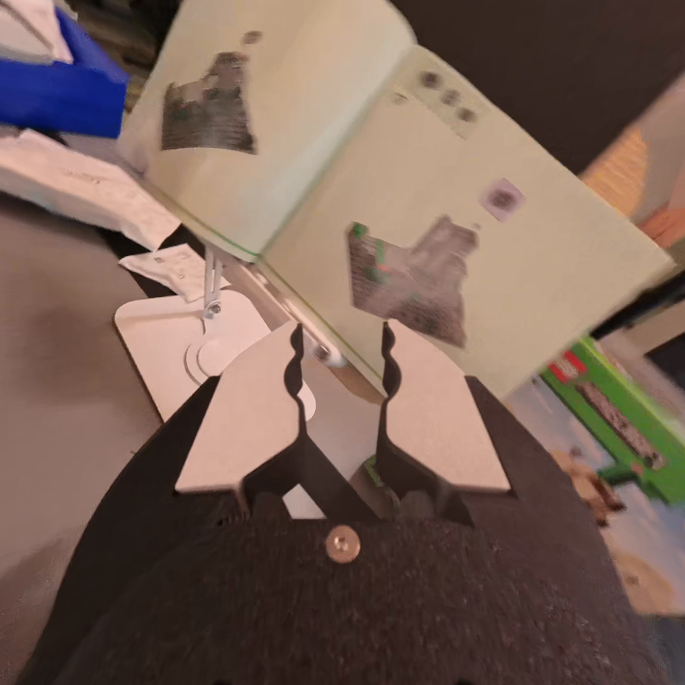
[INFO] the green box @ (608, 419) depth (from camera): 8.3 inches.
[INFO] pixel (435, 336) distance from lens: 7.7 inches.
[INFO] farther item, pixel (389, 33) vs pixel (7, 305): Pixel (7, 305).
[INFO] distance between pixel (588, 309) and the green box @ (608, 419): 3.8 inches.
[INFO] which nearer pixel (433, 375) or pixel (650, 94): Pixel (433, 375).
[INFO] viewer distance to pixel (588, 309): 6.8 inches.
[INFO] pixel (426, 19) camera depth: 6.9 inches.
